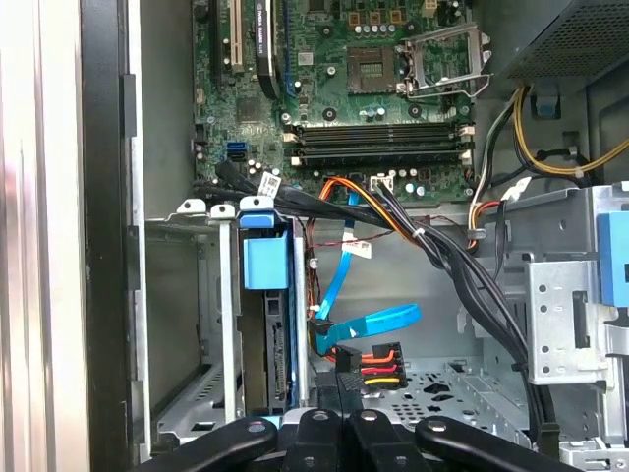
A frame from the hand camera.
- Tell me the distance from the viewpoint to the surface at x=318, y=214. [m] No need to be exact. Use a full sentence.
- The distance from the camera to the surface at x=318, y=214 is 0.29 m.
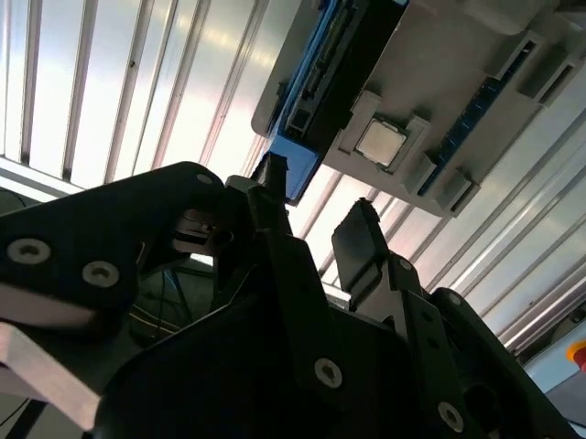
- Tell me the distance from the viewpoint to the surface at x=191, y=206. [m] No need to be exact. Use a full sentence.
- The distance from the camera to the surface at x=191, y=206 is 0.10 m.
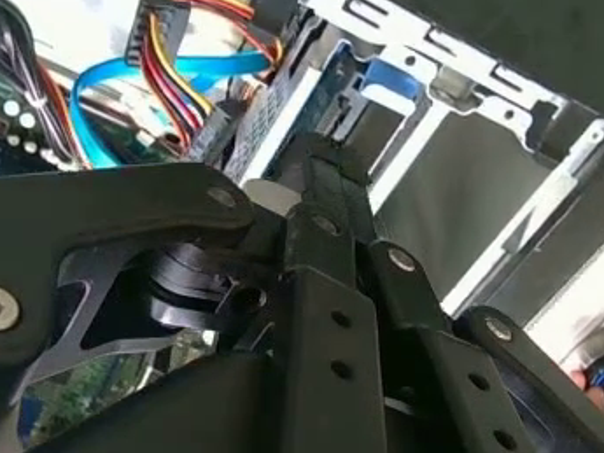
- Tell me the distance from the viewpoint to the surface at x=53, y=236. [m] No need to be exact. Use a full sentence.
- The distance from the camera to the surface at x=53, y=236 is 0.08 m.
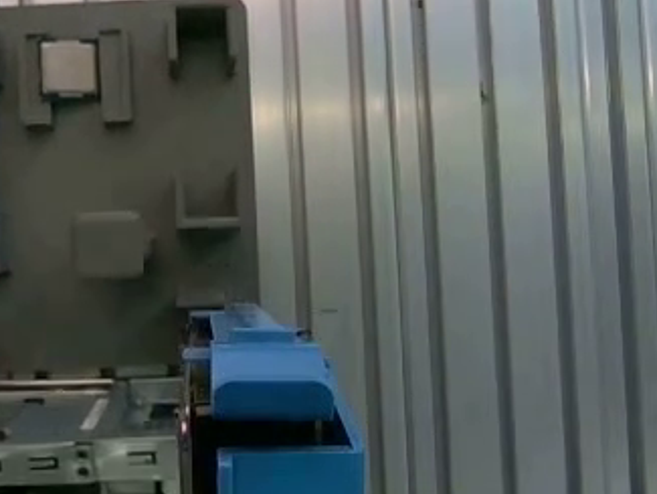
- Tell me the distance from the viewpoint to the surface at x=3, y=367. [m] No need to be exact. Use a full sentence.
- The distance from the camera to the surface at x=3, y=367 is 0.45 m.
